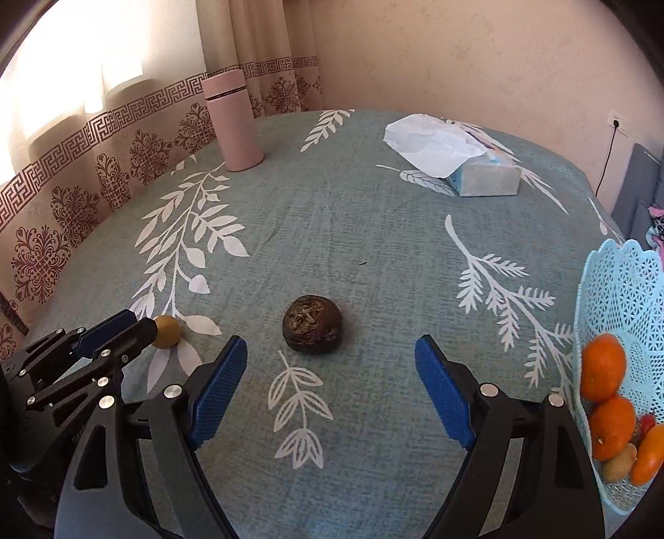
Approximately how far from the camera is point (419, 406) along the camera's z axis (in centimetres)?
12.7

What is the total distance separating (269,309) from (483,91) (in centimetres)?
119.7

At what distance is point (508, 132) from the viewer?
0.831 meters

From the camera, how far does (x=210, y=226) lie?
267 millimetres

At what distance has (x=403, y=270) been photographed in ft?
0.649

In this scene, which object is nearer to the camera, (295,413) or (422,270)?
(295,413)

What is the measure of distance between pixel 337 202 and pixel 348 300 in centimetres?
12.4

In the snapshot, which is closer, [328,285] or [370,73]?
[328,285]

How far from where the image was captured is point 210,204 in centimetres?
29.7

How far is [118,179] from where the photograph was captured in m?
0.318

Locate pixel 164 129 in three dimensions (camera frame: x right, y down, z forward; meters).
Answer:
(-0.384, -0.326, 0.434)

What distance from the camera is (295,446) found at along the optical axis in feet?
0.389

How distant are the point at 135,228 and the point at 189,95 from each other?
369 mm

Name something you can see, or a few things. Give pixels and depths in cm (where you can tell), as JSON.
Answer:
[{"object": "dark wrinkled fruit", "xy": [313, 324], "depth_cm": 15.0}, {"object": "pale blue lattice basket", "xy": [623, 299]}]

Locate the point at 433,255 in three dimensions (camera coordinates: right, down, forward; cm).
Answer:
(8.5, -1.2, 20.4)

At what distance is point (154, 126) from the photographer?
0.409m

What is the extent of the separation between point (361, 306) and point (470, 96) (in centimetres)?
114.1

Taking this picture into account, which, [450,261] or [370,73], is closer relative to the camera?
[450,261]
